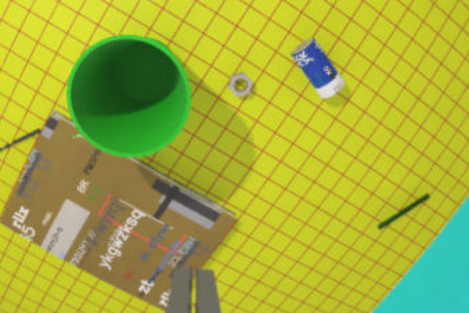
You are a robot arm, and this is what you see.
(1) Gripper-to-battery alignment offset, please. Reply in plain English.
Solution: Lining up the fingers on the battery means moving them 4.1 inches to the right and 0.1 inches up.
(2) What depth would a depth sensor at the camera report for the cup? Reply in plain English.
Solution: The depth of the cup is 16.3 inches.
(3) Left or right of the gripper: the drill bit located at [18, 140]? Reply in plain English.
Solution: Measured against the claw, the drill bit located at [18, 140] lies left.
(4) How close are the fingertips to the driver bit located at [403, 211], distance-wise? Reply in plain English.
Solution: Distance from the fingertips to the driver bit located at [403, 211]: 15.6 inches.
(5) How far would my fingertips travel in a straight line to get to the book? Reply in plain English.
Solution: Straight-line range from the fingertips to the book: 12.8 inches.
